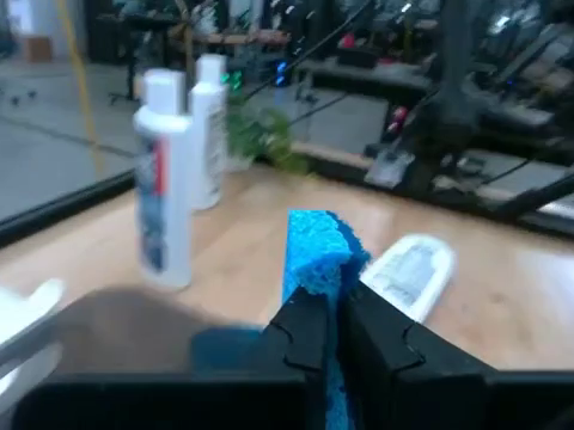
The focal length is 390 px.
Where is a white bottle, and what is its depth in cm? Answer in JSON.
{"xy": [160, 124], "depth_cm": 28.8}
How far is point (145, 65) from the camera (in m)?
4.686
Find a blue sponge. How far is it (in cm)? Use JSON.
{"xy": [325, 255], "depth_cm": 9.3}
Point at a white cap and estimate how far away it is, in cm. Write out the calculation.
Pixel: (163, 81)
Edge pixels: (163, 69), (163, 114)
Span in pixels = 114 - 69 = 45 px
Actual span: about 3.5 cm
Distance = focal length * actual span / span in pixels = 390 * 3.5 / 45 = 30.3 cm
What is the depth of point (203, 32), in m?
4.637
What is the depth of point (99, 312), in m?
0.211
